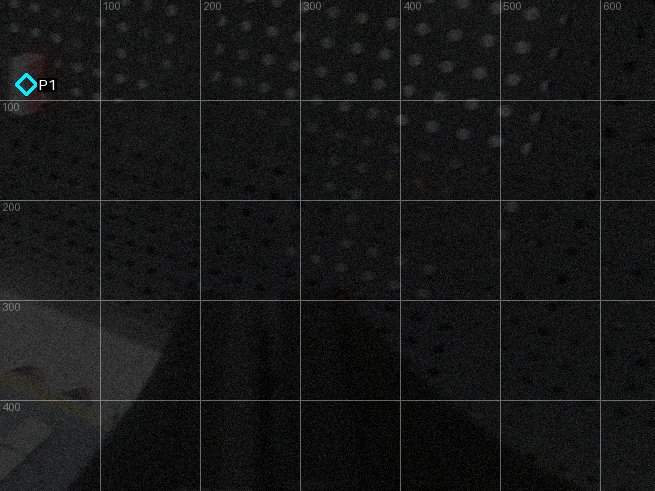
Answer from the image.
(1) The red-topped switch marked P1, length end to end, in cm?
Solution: 4.0 cm.
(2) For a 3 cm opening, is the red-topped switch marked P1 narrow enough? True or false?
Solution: True.
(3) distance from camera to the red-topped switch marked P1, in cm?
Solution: 41.0 cm.
